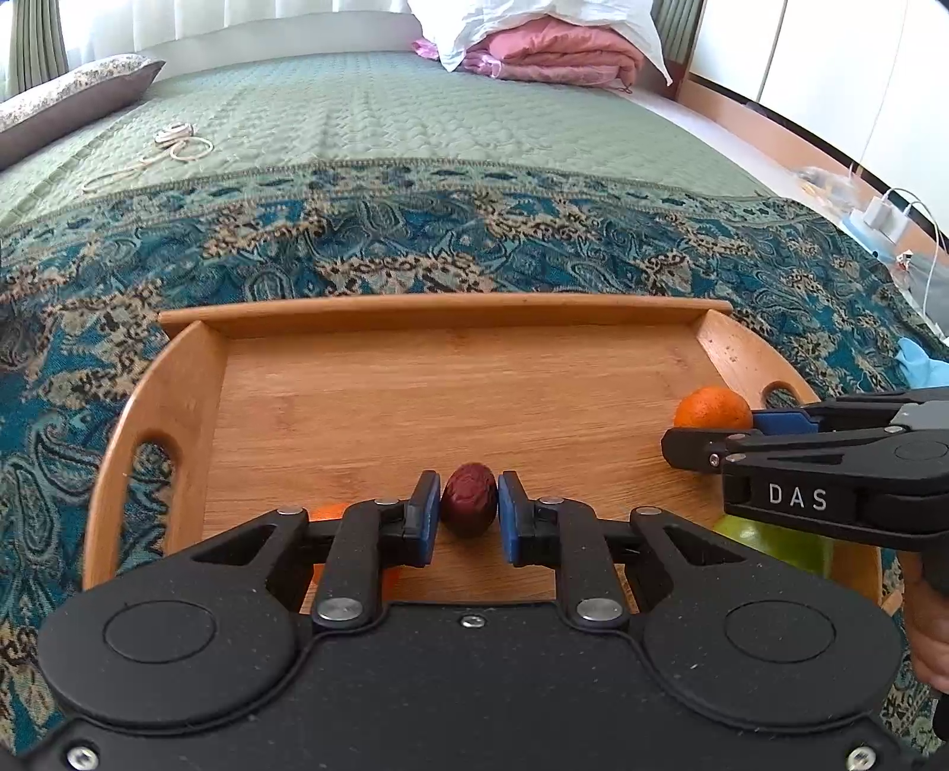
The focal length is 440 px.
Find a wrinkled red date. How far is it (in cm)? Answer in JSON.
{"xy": [469, 499], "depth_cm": 14.6}
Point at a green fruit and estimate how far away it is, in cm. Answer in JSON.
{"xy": [777, 543], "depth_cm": 12.6}
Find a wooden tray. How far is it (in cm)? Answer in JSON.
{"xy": [196, 380], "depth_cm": 18.4}
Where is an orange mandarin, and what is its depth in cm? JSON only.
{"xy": [709, 408], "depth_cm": 18.7}
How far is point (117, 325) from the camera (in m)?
0.220
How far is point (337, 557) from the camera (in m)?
0.076
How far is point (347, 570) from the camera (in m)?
0.071
